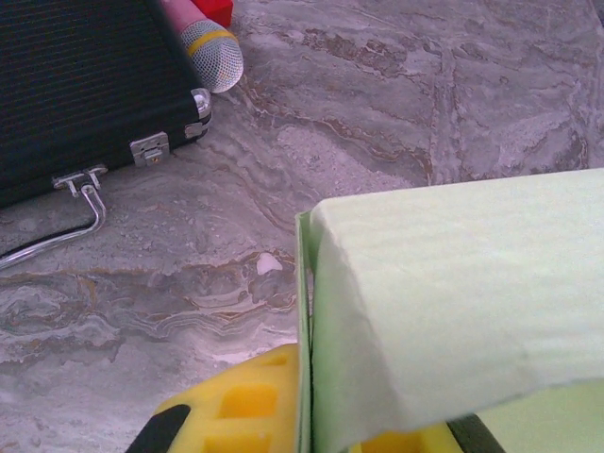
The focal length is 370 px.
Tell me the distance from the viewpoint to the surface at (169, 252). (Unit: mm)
293 mm

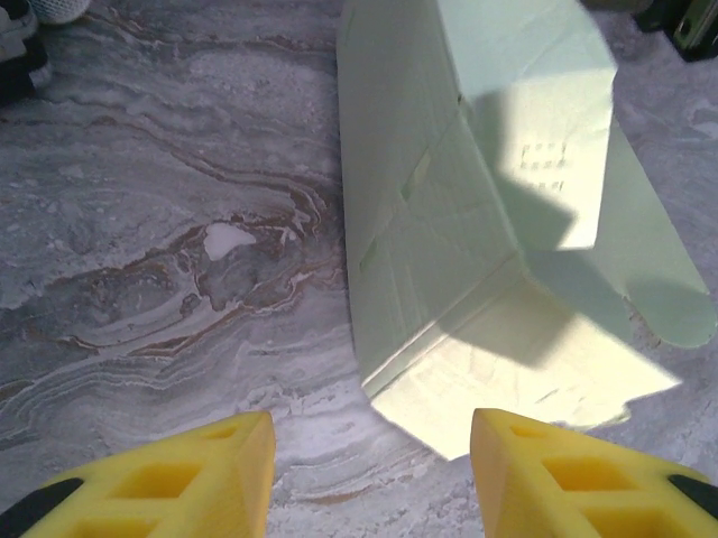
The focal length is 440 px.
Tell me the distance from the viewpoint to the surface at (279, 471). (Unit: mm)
151 mm

